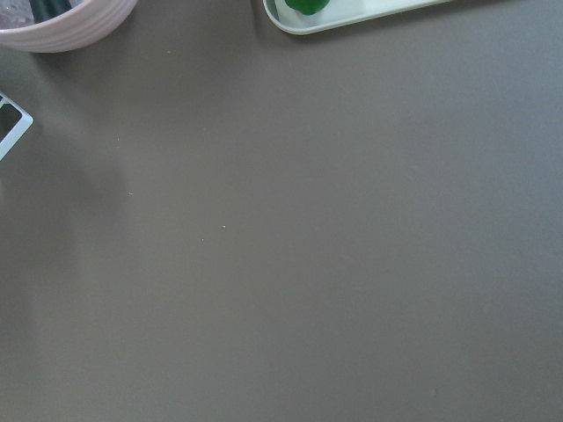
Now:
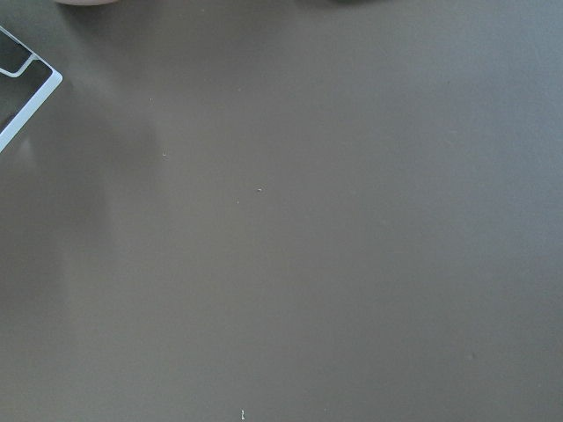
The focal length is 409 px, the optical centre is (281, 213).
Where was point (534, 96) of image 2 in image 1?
[495, 129]
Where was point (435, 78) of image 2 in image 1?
[395, 114]
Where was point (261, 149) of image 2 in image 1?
[225, 186]
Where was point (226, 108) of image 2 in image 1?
[191, 147]
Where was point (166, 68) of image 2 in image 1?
[133, 109]
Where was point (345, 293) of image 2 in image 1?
[308, 328]
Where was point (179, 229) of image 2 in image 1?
[144, 267]
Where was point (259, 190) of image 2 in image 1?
[223, 227]
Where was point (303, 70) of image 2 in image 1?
[265, 109]
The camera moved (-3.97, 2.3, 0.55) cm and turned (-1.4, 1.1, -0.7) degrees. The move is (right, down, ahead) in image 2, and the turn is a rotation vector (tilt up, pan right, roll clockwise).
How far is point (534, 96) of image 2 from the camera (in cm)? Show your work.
Same point in image 1: (495, 129)
Lens distortion: small
Without the rotation = (495, 129) rotated by (1.4, -1.1, 0.7) degrees = (487, 122)
Disparity in x = 487 − 534 = -47 px
Pixels from centre = 487 − 281 = 206 px
Depth = (focal length × move right − pixels from centre × move ahead) ÷ disparity = (409 × (-3.97) − 206 × 0.55) ÷ (-47) = (-1623.73 − 113.3) ÷ (-47) = -1737.03 ÷ (-47) = 37.0 cm
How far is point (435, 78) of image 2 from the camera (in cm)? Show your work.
Same point in image 1: (395, 114)
Lens distortion: small
Without the rotation = (395, 114) rotated by (1.4, -1.1, 0.7) degrees = (389, 105)
Disparity in x = 389 − 435 = -46 px
Pixels from centre = 389 − 281 = 108 px
Depth = (focal length × move right − pixels from centre × move ahead) ÷ disparity = (409 × (-3.97) − 108 × 0.55) ÷ (-46) = (-1623.73 − 59.4) ÷ (-46) = -1683.13 ÷ (-46) = 36.6 cm
